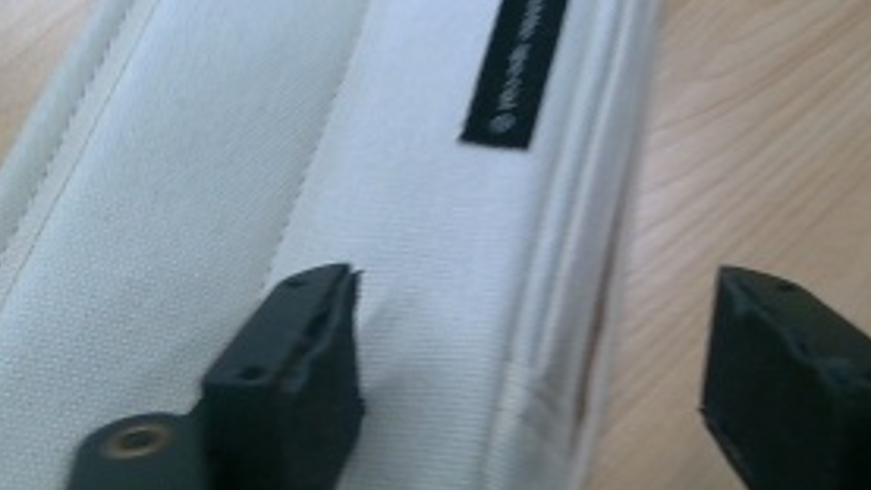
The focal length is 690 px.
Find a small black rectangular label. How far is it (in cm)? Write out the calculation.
Pixel: (517, 58)
Endpoints: (489, 50), (549, 68)
Span in the image = √((549 − 489)² + (68 − 50)²) = 63 px
True span ≈ 1.6 cm
Distance from the camera = focal length × true span / span in the image = 690 × 1.6 / 63 = 17.5 cm
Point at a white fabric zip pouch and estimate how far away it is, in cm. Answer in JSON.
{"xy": [297, 186], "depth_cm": 16.4}
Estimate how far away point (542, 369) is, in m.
0.148
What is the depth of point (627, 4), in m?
0.185
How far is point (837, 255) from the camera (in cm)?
16.1
